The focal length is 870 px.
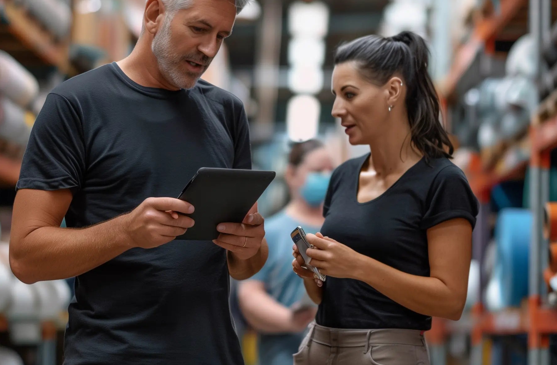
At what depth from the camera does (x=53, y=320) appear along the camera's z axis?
20.9ft

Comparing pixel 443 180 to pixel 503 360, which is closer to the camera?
pixel 443 180

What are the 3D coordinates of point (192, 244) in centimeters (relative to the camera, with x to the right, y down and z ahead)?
(-22, 16, 228)

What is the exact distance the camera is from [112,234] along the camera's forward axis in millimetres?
2069

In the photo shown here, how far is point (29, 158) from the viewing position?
2.16 metres

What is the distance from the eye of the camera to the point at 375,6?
1701 cm

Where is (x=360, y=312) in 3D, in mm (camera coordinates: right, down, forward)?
(234, 373, 2527)

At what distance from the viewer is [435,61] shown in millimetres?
9214

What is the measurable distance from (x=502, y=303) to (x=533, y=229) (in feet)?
2.75

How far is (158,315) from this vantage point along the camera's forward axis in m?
2.19

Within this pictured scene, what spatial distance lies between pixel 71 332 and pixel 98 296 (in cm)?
13

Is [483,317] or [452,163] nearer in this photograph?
[452,163]

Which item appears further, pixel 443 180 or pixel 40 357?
pixel 40 357

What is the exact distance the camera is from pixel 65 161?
7.13ft

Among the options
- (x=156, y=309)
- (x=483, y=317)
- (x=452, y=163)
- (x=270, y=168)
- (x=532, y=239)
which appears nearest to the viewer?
(x=156, y=309)

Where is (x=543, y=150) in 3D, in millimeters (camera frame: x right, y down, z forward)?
(1398, -171, 4637)

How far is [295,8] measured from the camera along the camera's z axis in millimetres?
10605

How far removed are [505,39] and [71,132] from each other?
484 centimetres

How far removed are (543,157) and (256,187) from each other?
299 centimetres

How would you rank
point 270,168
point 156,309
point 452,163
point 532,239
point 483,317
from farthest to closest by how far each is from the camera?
point 270,168
point 483,317
point 532,239
point 452,163
point 156,309

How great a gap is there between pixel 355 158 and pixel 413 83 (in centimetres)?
33

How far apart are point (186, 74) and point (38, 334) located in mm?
4193

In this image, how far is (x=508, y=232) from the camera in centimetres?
510
